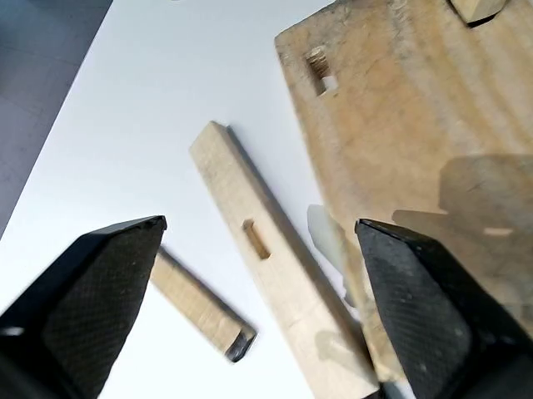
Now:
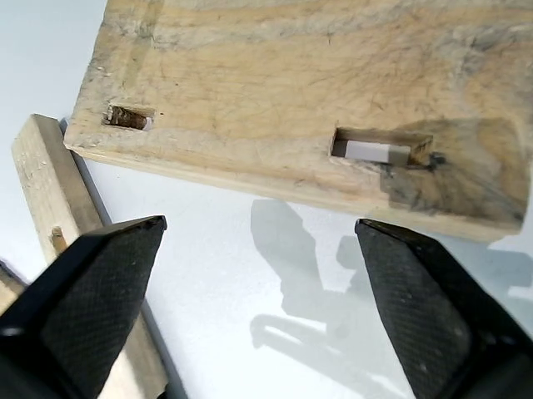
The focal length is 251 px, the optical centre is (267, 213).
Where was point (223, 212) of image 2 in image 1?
hidden
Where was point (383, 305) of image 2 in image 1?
on the gripper
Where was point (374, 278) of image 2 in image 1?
on the gripper
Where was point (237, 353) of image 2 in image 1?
hidden
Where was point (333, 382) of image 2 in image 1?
out of view
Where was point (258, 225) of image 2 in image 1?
hidden
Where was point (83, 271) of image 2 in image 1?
on the gripper
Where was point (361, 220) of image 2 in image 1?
on the gripper
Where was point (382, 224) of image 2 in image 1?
on the gripper
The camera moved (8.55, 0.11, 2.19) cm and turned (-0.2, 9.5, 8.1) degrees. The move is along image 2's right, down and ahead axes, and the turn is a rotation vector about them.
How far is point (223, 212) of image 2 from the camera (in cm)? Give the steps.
Same point in image 1: hidden, so can't triangulate
Estimated depth ~ 14.8 cm
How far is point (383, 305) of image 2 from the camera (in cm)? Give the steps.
Same point in image 1: it moves with the camera, so can't triangulate
Estimated depth ~ 8.1 cm
